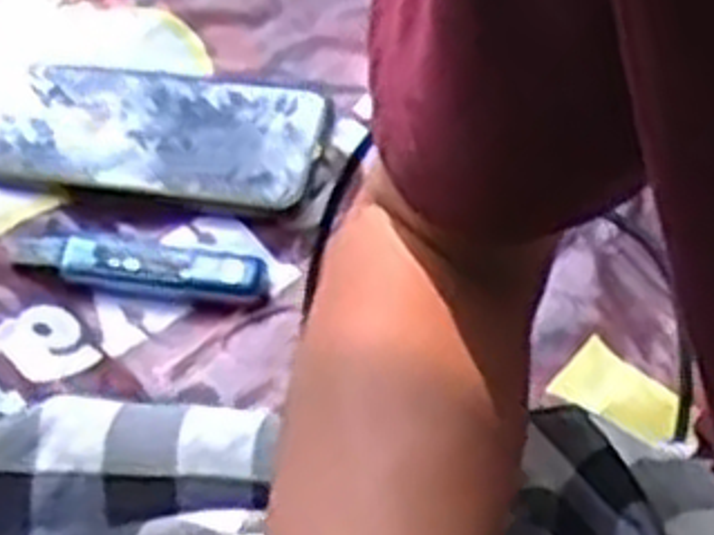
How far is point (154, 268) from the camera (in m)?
0.697
